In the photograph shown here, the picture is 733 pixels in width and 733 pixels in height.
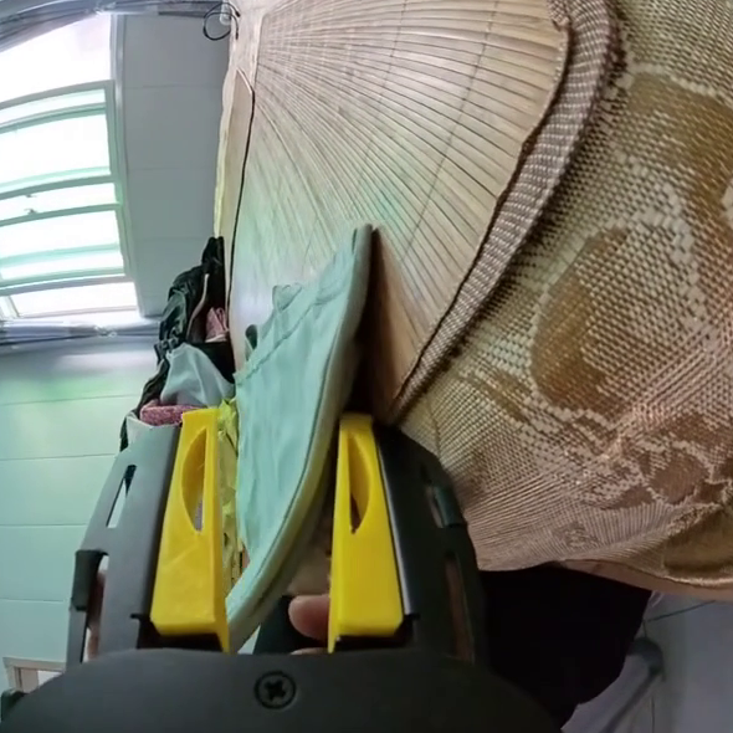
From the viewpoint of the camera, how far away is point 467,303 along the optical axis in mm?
114

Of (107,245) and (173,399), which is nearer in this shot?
(173,399)

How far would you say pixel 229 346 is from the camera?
99.0 cm

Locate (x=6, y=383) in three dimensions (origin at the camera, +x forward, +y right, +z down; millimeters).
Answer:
(2084, -3290, -12)

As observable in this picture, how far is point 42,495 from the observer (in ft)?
5.846

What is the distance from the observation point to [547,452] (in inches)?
3.96

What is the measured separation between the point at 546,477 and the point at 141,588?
0.386ft

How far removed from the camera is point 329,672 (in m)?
0.040

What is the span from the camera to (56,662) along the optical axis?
112.3 cm

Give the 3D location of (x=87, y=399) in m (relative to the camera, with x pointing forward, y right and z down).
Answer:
(2.403, -2.432, 0.205)

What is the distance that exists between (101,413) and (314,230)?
309.7 centimetres

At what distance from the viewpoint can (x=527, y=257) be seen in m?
0.093

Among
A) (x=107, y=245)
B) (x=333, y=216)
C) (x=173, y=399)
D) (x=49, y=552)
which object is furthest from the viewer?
(x=107, y=245)

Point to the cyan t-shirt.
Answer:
(295, 406)

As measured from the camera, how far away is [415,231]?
14.3 cm

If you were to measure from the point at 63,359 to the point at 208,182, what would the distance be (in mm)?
2194

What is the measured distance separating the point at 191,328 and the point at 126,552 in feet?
4.070

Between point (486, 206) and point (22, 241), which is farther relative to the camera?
point (22, 241)
